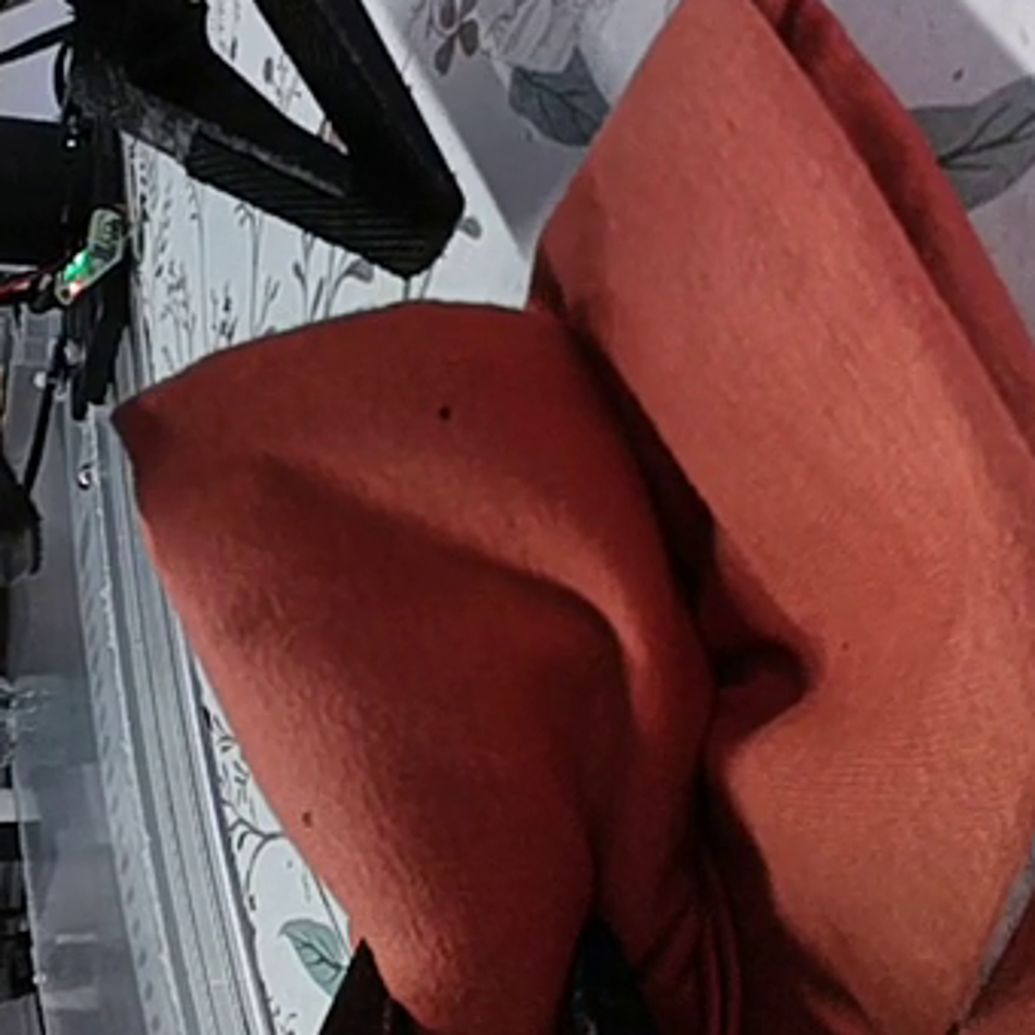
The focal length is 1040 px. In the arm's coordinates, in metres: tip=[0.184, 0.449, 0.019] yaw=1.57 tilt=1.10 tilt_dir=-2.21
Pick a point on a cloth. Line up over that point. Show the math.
Cloth: pixel (698, 598)
Spot straight below the gripper: (634, 927)
Gap right in the picture ≈ 0.019 m
Gap up in the picture ≈ 0.037 m
Picture right, in the arm's axes = (cos(yaw), sin(yaw)) = (cos(1.57), sin(1.57)) = (0.001, 1.000)
Picture up, in the arm's axes = (-sin(yaw), cos(yaw)) = (-1.000, 0.001)
Move = gap right × picture right + gap up × picture up = 0.019 × (0.001, 1.000) + 0.037 × (-1.000, 0.001) = (-0.037, 0.019) m
Goal = tip + move = (0.184, 0.449) + (-0.037, 0.019) = (0.147, 0.468) m
Distance to move = √((-0.037)² + 0.019²) = 0.042 m
Already lined up (within 0.02 m)? 0.042 ≥ 0.02, so no
